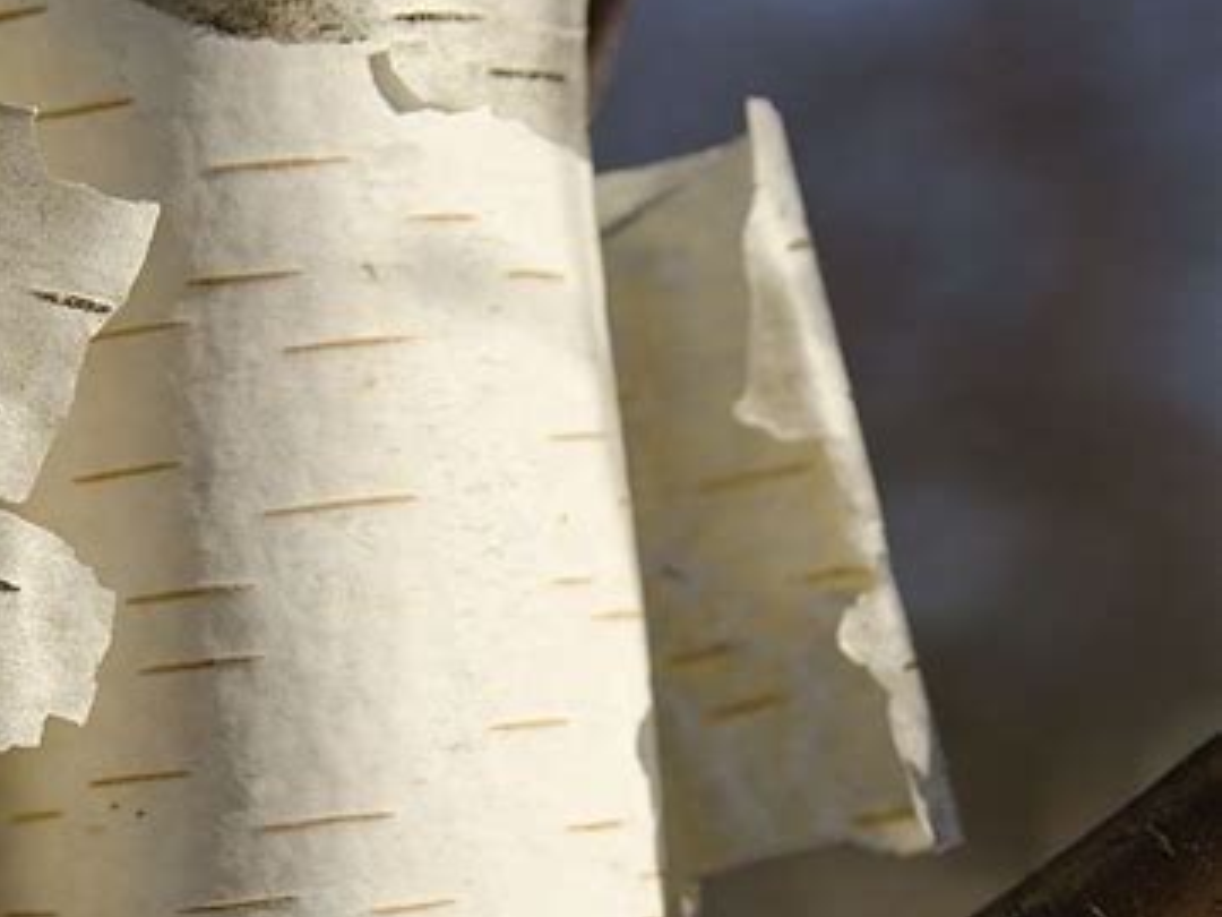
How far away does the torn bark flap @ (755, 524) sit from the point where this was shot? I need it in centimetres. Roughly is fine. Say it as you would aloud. fifty centimetres
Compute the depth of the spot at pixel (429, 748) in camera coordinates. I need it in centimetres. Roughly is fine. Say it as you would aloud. forty-four centimetres
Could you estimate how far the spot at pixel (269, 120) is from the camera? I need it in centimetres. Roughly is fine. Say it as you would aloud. forty-five centimetres
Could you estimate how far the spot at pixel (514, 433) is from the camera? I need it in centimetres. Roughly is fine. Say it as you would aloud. forty-five centimetres
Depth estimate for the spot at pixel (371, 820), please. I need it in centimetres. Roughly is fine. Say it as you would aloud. forty-four centimetres
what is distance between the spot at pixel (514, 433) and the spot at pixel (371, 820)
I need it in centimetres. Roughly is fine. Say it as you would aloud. five centimetres
